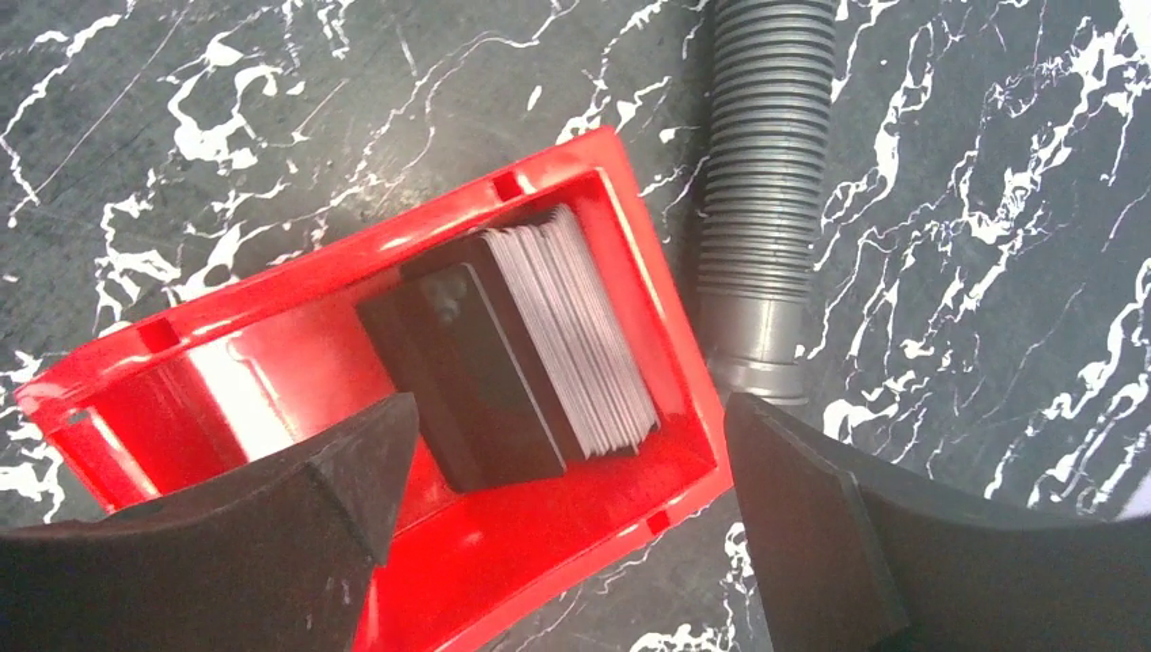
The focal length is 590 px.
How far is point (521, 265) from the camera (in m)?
0.187
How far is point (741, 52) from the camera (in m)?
0.226
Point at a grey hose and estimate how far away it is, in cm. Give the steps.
Location: (772, 78)
Edges: (706, 195), (821, 202)
Size in pixels = sqrt((821 - 706)^2 + (202 - 195)^2) = 115 px
Physical size ≈ 4.4 cm
Depth = focal length * physical size / size in pixels = 590 * 4.4 / 115 = 22.6 cm
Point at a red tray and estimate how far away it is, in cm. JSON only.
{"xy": [238, 372], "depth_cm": 20.9}
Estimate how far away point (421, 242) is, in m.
0.149
